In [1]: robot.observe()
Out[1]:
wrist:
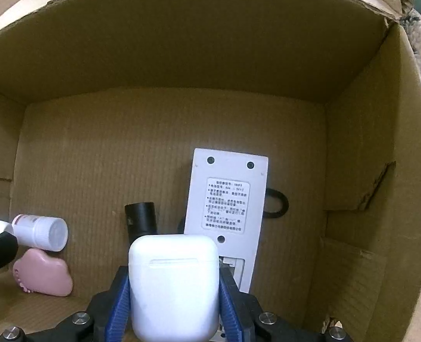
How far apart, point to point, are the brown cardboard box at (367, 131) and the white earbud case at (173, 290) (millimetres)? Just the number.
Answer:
124
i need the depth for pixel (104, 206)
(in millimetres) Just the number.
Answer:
162
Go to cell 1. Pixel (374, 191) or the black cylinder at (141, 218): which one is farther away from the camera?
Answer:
black cylinder at (141, 218)
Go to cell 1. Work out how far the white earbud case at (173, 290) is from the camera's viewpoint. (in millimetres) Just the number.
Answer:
91
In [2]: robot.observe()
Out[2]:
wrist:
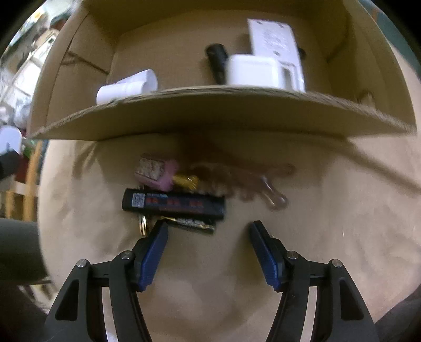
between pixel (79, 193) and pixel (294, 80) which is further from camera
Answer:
pixel (79, 193)
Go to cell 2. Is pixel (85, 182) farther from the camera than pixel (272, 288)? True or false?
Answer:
true
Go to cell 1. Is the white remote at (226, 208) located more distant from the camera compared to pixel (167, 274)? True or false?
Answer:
true
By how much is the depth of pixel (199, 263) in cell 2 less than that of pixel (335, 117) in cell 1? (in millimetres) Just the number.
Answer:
30
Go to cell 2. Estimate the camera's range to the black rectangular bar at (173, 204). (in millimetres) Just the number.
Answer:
116
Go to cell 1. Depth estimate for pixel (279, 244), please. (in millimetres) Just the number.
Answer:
149
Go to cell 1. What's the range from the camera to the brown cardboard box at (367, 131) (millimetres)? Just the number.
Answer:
105
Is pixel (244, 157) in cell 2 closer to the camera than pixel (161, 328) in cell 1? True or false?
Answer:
false
